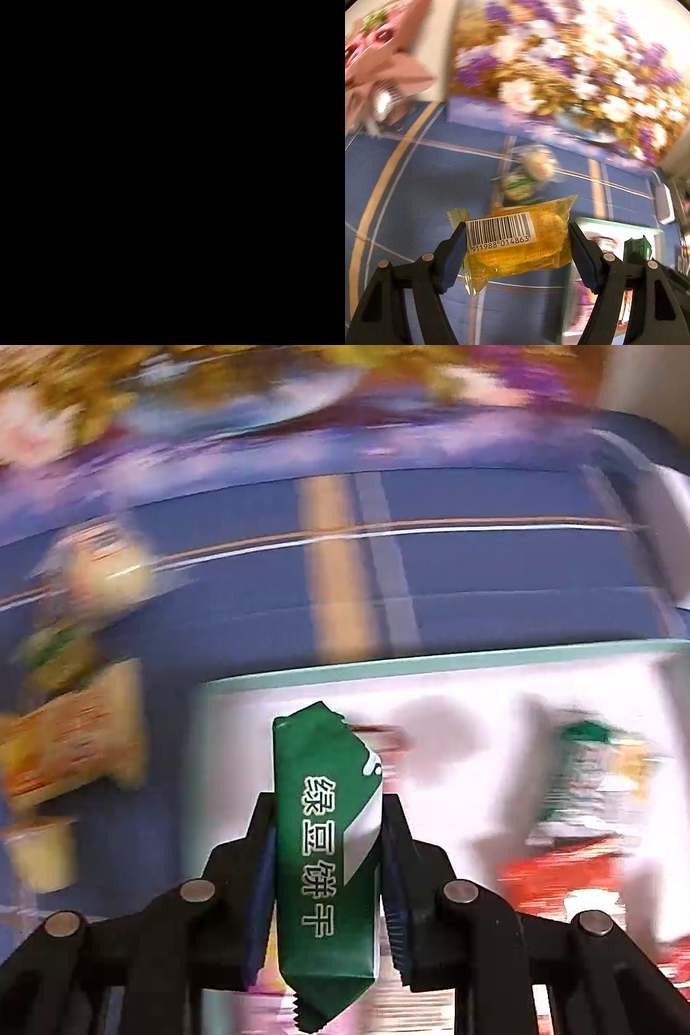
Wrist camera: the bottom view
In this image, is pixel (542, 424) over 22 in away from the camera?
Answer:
no
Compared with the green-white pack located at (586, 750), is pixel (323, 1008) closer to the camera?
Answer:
yes
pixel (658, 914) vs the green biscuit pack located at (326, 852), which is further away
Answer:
Pixel (658, 914) is further.
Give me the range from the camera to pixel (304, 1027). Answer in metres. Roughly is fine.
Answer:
0.09 m, roughly.
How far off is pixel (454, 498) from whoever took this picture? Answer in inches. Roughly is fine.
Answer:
12 in from the camera.
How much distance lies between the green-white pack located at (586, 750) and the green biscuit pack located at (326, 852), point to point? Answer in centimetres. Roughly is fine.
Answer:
Best guess: 15 cm.
